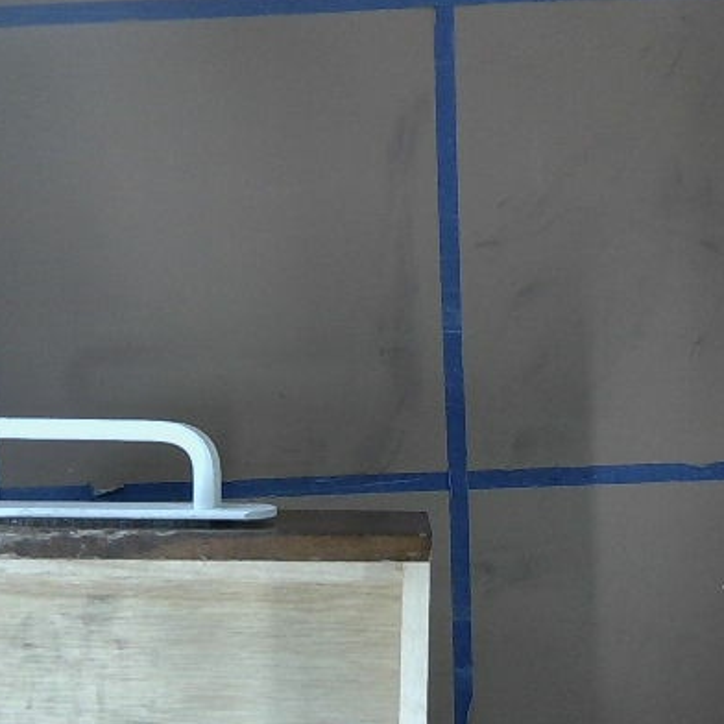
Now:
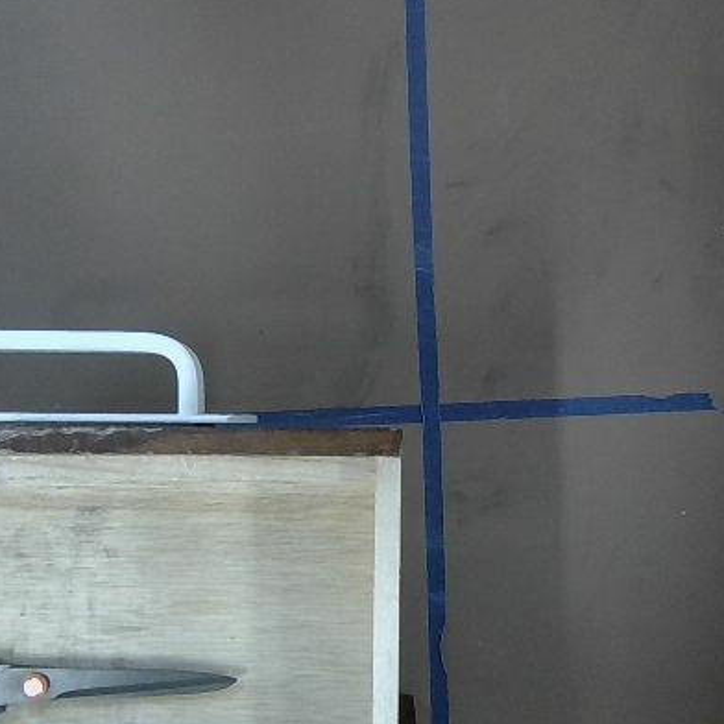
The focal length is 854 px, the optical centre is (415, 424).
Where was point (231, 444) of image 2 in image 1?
[248, 550]
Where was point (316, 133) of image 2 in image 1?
[341, 191]
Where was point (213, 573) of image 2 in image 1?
[229, 666]
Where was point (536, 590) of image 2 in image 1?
[568, 665]
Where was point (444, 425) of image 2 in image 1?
[472, 493]
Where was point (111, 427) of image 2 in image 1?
[122, 529]
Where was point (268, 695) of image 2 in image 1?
out of view
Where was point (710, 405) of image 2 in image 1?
out of view
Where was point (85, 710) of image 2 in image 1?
out of view
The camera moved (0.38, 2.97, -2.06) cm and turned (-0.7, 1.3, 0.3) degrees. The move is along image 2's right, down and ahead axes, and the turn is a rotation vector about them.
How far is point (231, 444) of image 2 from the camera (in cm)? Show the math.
Same point in image 1: (248, 550)
Lens distortion: small
Corrected for the turn = (248, 550) rotated by (0.7, -1.3, -0.3) degrees = (229, 541)
Shift in y = 541 - 444 = 97 px
Pixels from centre = 541 - 424 = 117 px
Depth = (focal length * move down - pixels from centre * move ahead) / shift = (854 * 2.97 - 117 * (-2.06)) / 97 = (2536.38 - (-241.02)) / 97 = 2777.4 / 97 = 28.6 cm
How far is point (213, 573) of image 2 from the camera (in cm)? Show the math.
Same point in image 1: (229, 666)
Lens distortion: small
Corrected for the turn = (229, 666) rotated by (0.7, -1.3, -0.3) degrees = (211, 657)
Shift in y = 657 - 573 = 84 px
Pixels from centre = 657 - 424 = 233 px
Depth = (focal length * move down - pixels from centre * move ahead) / shift = (854 * 2.97 - 233 * (-2.06)) / 84 = (2536.38 - (-479.98)) / 84 = 3016.36 / 84 = 35.9 cm
